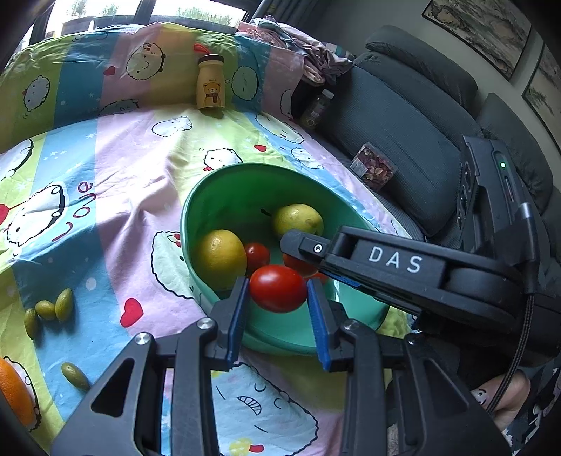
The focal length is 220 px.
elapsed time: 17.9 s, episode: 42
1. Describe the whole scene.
A black two-fingered gripper holds a shiny red tomato over a green bowl with more red and yellow-green produce in it. The bowl sits on a colourful cloth printed with cartoon characters and hearts, with a few small green fruits and part of something orange at the left. A dark sofa and framed pictures on the wall are in the background.
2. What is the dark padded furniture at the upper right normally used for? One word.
Sitting
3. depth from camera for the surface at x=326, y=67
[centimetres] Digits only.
55.3
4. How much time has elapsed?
The elapsed time is 17.9 s.
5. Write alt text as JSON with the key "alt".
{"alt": "A black robotic gripper holding a red tomato over a green bowl on a colourful cartoon-print cloth"}
